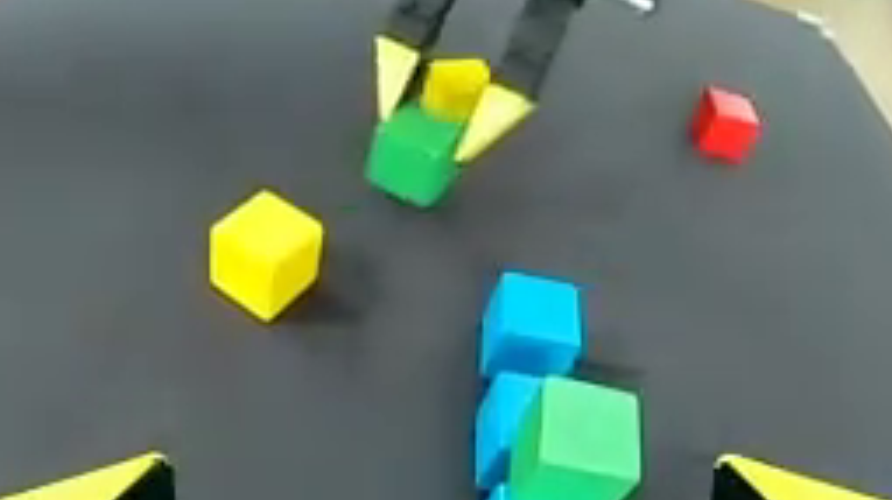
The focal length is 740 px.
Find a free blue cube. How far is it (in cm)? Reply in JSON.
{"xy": [529, 337], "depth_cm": 25.7}
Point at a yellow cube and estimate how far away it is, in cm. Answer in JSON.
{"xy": [264, 250], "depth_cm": 25.4}
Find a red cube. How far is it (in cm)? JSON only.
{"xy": [722, 127], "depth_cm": 42.8}
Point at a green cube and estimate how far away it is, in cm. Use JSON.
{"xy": [575, 463], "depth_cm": 18.6}
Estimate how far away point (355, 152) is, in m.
0.356
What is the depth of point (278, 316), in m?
0.271
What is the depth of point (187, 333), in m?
0.254
